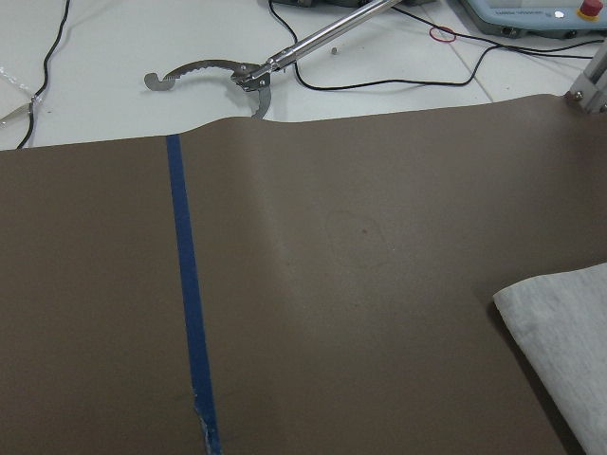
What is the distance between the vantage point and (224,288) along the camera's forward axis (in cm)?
26.9

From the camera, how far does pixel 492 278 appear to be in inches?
11.48

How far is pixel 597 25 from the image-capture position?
0.669m

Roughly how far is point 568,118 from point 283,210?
285mm

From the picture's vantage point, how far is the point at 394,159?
348mm

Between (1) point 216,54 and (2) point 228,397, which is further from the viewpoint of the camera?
(1) point 216,54

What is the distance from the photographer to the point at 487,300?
0.282 meters

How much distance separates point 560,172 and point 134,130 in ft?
1.382

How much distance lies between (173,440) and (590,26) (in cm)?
79.3

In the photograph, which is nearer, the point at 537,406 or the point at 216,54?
the point at 537,406

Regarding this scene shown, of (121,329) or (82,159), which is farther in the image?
(82,159)

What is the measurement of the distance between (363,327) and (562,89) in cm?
54.0

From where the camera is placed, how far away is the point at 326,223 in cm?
30.5

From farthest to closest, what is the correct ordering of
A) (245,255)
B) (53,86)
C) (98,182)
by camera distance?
(53,86) → (98,182) → (245,255)

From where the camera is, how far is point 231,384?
0.235m

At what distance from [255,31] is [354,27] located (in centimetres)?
14.0

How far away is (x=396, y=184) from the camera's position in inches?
13.14

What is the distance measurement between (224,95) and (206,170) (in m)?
0.246

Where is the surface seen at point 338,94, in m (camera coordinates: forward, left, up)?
(0.562, -0.044, 0.173)

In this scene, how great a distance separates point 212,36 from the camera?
609 mm

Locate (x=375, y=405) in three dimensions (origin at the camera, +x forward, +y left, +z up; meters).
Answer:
(0.236, -0.038, -0.094)

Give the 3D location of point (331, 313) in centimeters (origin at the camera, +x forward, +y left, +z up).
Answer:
(26.5, -1.7, -5.0)

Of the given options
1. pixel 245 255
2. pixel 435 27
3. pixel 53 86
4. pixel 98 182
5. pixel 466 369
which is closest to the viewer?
pixel 466 369
